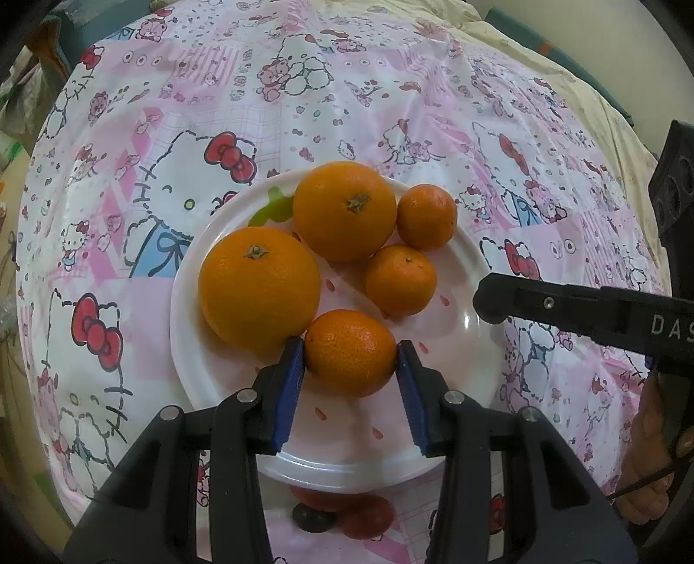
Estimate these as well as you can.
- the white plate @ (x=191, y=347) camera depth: 11 centimetres
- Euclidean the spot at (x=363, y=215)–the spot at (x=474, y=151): 19 centimetres
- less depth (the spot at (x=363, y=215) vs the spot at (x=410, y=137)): the spot at (x=363, y=215)
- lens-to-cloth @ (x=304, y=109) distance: 20 centimetres
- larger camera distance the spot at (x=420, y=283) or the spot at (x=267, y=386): the spot at (x=420, y=283)
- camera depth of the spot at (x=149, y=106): 16 centimetres
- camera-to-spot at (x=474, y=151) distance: 23 centimetres
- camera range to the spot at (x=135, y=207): 14 centimetres
